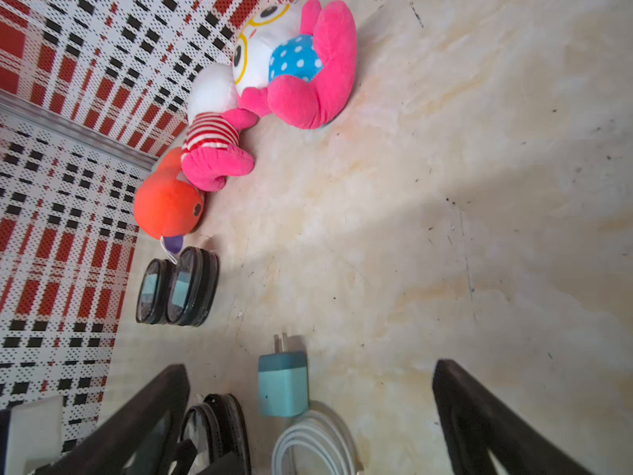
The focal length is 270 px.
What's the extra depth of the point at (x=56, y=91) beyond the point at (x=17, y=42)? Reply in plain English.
by 0.096 m
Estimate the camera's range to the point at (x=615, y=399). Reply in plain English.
Approximately 0.129 m.
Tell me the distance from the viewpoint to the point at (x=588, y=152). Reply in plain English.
0.157 m from the camera.
